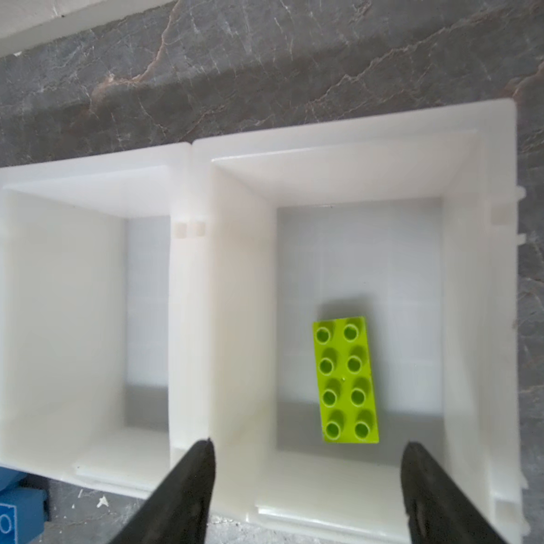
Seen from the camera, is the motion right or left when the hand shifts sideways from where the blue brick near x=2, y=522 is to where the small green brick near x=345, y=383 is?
Right.
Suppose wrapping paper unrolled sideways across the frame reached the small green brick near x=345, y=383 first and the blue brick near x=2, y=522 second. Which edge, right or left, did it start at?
Right.
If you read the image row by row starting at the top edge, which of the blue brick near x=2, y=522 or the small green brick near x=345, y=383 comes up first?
The small green brick.
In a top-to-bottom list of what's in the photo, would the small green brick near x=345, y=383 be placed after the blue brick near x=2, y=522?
No.
